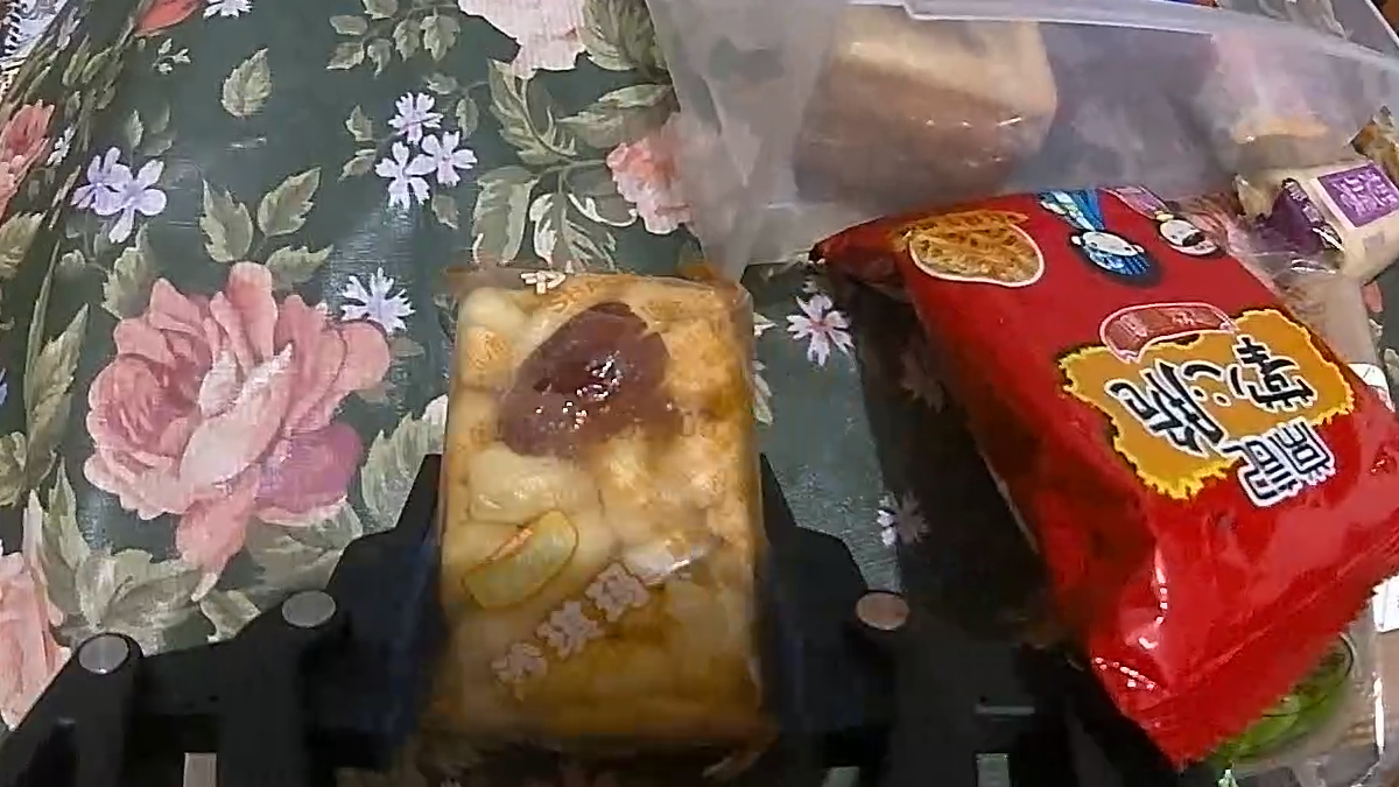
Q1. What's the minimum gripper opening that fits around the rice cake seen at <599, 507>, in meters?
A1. 0.045 m

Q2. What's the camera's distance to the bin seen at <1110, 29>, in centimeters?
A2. 8.4 cm

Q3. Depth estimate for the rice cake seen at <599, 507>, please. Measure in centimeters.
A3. 9.6 cm

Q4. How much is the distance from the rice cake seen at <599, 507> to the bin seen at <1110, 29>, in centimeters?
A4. 10.5 cm

